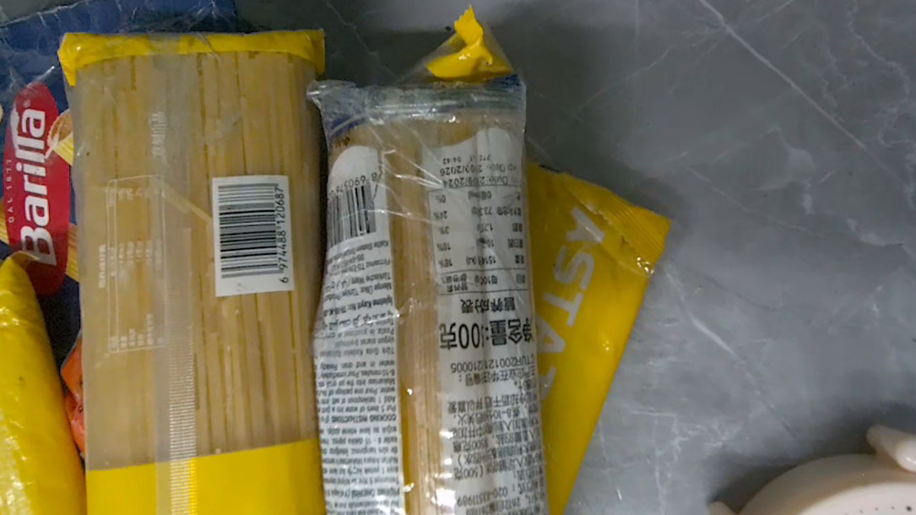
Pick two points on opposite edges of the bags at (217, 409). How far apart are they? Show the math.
True size ≈ 7.3 cm
Edge pixels: (86, 414), (316, 406)
Size in the image = √((316 - 86)² + (414 - 406)²) = 230 px
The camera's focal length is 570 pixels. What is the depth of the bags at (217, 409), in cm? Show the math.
Depth = focal length × true size / size in the image = 570 × 7.3 / 230 = 18.1 cm
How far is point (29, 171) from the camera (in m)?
0.246
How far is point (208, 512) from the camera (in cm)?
17.4
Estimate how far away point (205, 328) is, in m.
0.185
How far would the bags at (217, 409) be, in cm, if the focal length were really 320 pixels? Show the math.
Depth = focal length × true size / size in the image = 320 × 7.3 / 230 = 10.2 cm
